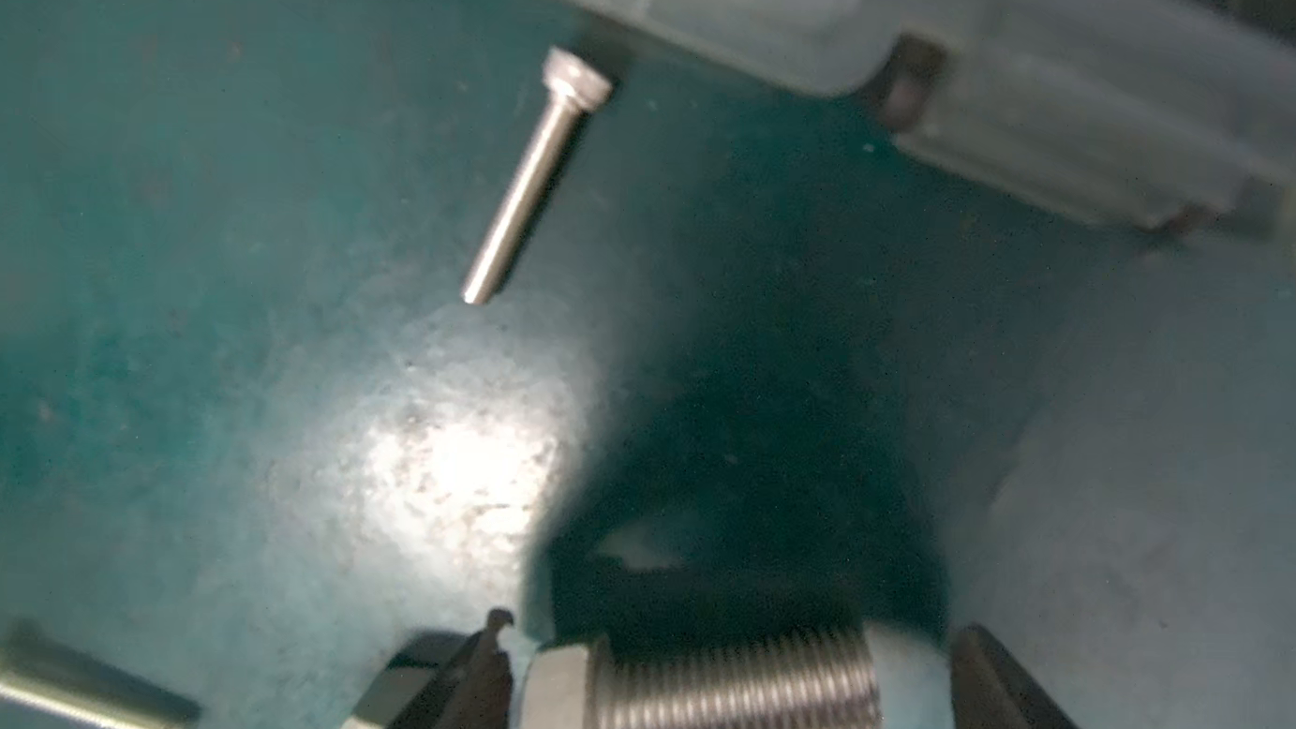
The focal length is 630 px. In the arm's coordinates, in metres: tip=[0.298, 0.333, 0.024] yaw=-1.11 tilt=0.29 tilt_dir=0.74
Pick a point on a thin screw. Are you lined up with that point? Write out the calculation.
Thin screw: pixel (531, 185)
Where the gripper would land: (719, 669)
Error right in the picture ≈ -0.025 m
Error up in the picture ≈ 0.066 m
Picture right, in the arm's axes = (cos(yaw), sin(yaw)) = (cos(-1.11), sin(-1.11)) = (0.445, -0.896)
Picture up, in the arm's axes = (-sin(yaw), cos(yaw)) = (0.896, 0.445)
Move = error right × picture right + error up × picture up = -0.025 × (0.445, -0.896) + 0.066 × (0.896, 0.445) = (0.048, 0.052) m
New position = tip + move = (0.298, 0.333) + (0.048, 0.052) = (0.346, 0.385) m
Distance to move = √(0.048² + 0.052²) = 0.071 m
Lined up (within 0.02 m)? 0.071 ≥ 0.02, so no
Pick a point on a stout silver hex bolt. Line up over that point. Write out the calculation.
Stout silver hex bolt: pixel (703, 721)
Where the gripper would land: (719, 669)
Error right in the picture ≈ -0.002 m
Error up in the picture ≈ -0.004 m
Picture right, in the arm's axes = (cos(yaw), sin(yaw)) = (cos(-1.11), sin(-1.11)) = (0.445, -0.896)
Picture up, in the arm's axes = (-sin(yaw), cos(yaw)) = (0.896, 0.445)
Move = error right × picture right + error up × picture up = -0.002 × (0.445, -0.896) + (-0.004) × (0.896, 0.445) = (-0.004, 0.000) m
New position = tip + move = (0.298, 0.333) + (-0.004, 0.000) = (0.294, 0.333) m
Distance to move = √((-0.004)² + 0.000²) = 0.004 m
Already lined up (within 0.02 m)? 0.004 < 0.02, so yes
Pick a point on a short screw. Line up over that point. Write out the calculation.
Short screw: pixel (75, 698)
Where the gripper would land: (719, 669)
Error right in the picture ≈ -0.110 m
Error up in the picture ≈ -0.013 m
Picture right, in the arm's axes = (cos(yaw), sin(yaw)) = (cos(-1.11), sin(-1.11)) = (0.445, -0.896)
Picture up, in the arm's axes = (-sin(yaw), cos(yaw)) = (0.896, 0.445)
Move = error right × picture right + error up × picture up = -0.110 × (0.445, -0.896) + (-0.013) × (0.896, 0.445) = (-0.061, 0.093) m
New position = tip + move = (0.298, 0.333) + (-0.061, 0.093) = (0.237, 0.426) m
Distance to move = √((-0.061)² + 0.093²) = 0.111 m
Already lined up (within 0.02 m)? 0.111 ≥ 0.02, so no
